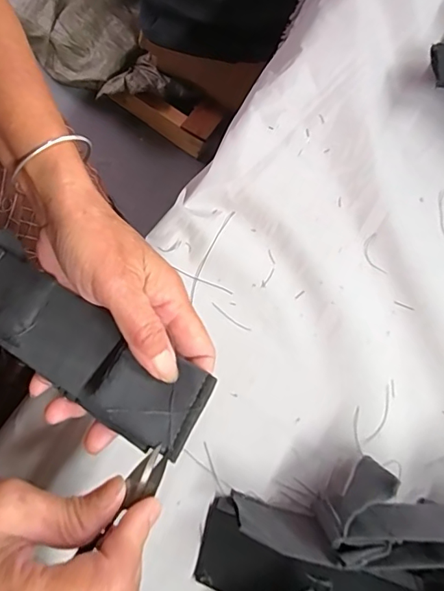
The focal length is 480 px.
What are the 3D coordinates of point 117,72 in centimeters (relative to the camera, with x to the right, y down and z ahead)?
(-24.5, -52.6, 102.4)

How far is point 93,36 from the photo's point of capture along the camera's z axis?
1032mm

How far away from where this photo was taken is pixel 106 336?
276 mm

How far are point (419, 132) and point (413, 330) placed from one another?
16.2 cm

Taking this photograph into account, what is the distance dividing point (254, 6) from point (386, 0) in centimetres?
40.9

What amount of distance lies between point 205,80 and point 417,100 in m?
0.706

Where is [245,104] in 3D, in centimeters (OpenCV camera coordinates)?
(2.0, -16.1, 38.4)

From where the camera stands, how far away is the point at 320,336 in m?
0.353

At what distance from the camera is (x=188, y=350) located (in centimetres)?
27.4

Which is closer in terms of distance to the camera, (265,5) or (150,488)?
(150,488)

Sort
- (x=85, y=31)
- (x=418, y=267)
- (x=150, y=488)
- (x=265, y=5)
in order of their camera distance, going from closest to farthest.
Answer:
1. (x=150, y=488)
2. (x=418, y=267)
3. (x=265, y=5)
4. (x=85, y=31)

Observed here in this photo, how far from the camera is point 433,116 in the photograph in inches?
15.92

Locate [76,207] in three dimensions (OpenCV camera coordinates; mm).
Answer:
(-79, -48, 246)

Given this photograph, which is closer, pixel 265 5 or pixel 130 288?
pixel 130 288

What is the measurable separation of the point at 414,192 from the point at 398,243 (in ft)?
0.153

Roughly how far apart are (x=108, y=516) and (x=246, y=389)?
12.9 cm

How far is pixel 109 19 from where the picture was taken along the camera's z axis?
1044mm

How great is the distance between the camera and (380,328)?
1.187ft

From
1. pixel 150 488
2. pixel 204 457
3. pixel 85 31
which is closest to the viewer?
pixel 150 488

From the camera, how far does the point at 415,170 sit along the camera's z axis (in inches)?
15.39

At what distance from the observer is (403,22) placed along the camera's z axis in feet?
1.351

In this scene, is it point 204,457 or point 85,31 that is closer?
point 204,457

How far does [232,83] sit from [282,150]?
2.303 ft
